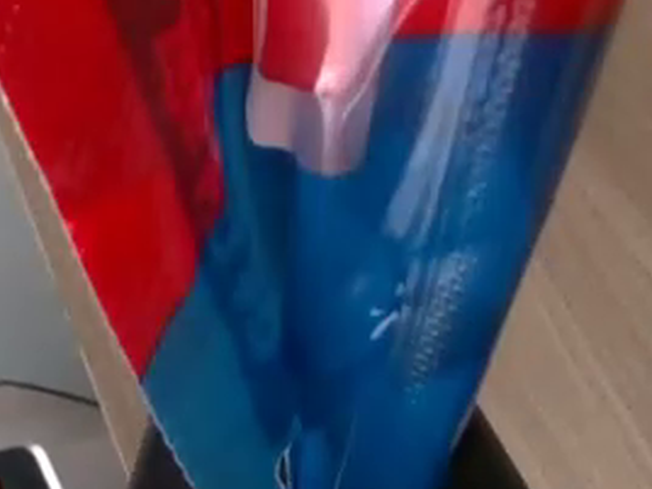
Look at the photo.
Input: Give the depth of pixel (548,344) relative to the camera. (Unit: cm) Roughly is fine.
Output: Roughly 37 cm from the viewpoint.
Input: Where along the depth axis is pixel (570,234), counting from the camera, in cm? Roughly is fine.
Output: About 40 cm.
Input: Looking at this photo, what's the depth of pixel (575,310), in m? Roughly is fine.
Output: Roughly 0.38 m.
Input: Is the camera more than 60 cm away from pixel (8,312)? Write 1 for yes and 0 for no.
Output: 1
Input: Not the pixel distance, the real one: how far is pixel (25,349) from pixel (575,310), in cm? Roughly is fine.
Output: Somewhere around 97 cm.
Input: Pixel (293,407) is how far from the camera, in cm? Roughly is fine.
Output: 7 cm or so.
